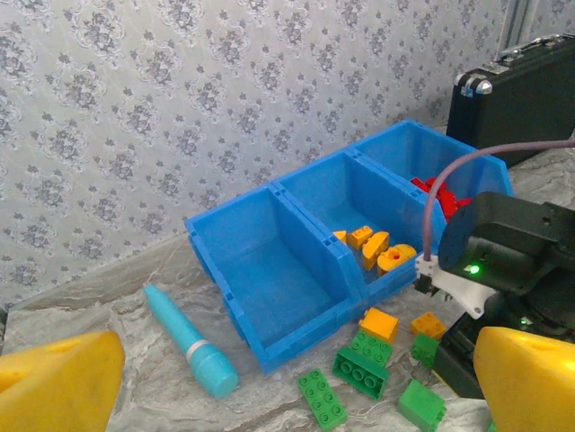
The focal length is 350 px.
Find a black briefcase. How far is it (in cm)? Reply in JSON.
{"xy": [517, 98], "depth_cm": 55.8}
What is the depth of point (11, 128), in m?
0.489
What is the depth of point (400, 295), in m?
0.517
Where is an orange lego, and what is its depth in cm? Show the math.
Pixel: (378, 324)
Edge pixels: (364, 317), (396, 332)
Size in pixels = sqrt((396 - 364)**2 + (332 - 317)**2) = 35 px
Physical size ~ 4.4 cm
Depth = focal length * physical size / size in pixels = 350 * 4.4 / 35 = 44.0 cm
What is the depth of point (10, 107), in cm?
47.6
